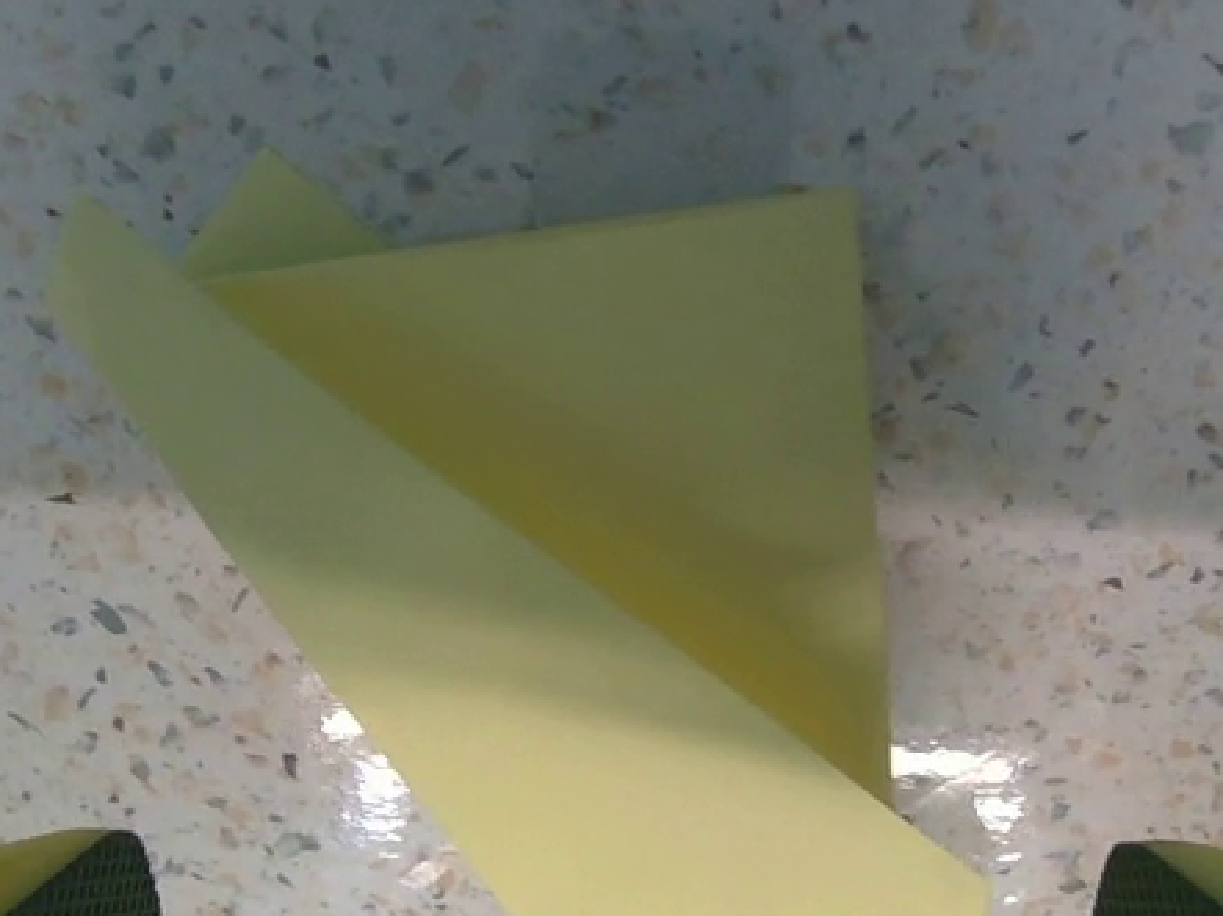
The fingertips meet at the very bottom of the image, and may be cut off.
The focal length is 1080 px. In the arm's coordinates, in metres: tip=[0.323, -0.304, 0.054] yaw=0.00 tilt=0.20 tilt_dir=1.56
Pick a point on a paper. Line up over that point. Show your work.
Paper: at (538, 480)
Where the gripper would land: (624, 710)
Gap right in the image ≈ -0.010 m
Gap up in the image ≈ 0.025 m
Image right, in the arm's axes = (cos(yaw), sin(yaw)) = (cos(0.00), sin(0.00)) = (1.000, 0.000)
Image up, in the arm's axes = (-sin(yaw), cos(yaw)) = (0.000, 1.000)
Move = gap right × image right + gap up × image up = -0.010 × (1.000, 0.000) + 0.025 × (0.000, 1.000) = (-0.010, 0.025) m
Goal = tip + move = (0.323, -0.304) + (-0.010, 0.025) = (0.313, -0.279) m
Length of the move = √((-0.010)² + 0.025²) = 0.027 m
Lined up before the move (within 0.02 m)? 0.027 ≥ 0.02, so no
